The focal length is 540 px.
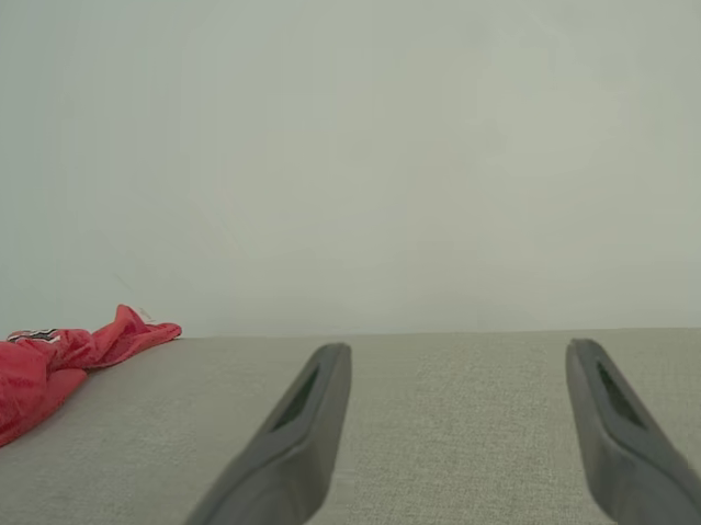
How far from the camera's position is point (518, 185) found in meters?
0.603

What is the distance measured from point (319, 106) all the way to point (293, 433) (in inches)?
24.84

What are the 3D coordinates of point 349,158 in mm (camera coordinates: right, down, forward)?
(3, -124, 684)

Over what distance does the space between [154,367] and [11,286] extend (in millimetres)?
579

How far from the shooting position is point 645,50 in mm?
514

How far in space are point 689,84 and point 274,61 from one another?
460 mm

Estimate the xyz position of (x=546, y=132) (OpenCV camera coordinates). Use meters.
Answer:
(0.212, -0.144, 0.575)

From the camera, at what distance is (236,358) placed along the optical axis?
52.4 cm

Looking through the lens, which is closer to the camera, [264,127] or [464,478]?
[464,478]

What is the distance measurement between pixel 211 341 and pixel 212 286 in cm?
24.1

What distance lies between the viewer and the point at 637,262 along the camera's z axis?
564 mm

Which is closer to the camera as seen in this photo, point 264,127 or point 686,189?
point 686,189

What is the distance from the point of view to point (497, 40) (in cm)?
57.5

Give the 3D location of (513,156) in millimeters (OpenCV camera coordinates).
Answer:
(182, -121, 597)

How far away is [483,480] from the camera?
27.5 centimetres

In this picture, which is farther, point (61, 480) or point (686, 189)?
point (686, 189)

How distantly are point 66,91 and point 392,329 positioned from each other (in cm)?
53.2

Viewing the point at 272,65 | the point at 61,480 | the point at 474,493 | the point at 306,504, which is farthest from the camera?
the point at 272,65

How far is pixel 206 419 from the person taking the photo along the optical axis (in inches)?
16.33

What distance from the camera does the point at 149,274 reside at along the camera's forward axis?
34.43 inches

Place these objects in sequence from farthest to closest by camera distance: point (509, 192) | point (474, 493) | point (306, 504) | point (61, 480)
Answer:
point (509, 192) > point (61, 480) > point (474, 493) > point (306, 504)

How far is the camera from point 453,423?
1.094 ft

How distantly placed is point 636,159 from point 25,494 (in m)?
0.602
